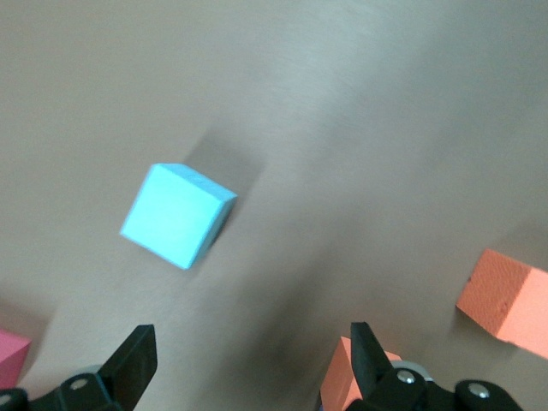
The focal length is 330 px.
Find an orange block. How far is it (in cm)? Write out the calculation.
Pixel: (505, 294)
Edges: (499, 338), (528, 265)
Apparent size = √((528 - 499)² + (338 - 265)²) = 79 px
Actual size ≈ 5.9 cm
Distance from the camera = focal length × actual size / apparent size = 330 × 5.9 / 79 = 24.6 cm
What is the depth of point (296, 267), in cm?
30.5
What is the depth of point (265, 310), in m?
0.309
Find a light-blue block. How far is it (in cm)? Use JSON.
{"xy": [180, 211], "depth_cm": 25.2}
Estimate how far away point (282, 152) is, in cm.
29.5
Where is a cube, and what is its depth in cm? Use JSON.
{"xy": [14, 346], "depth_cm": 31.7}
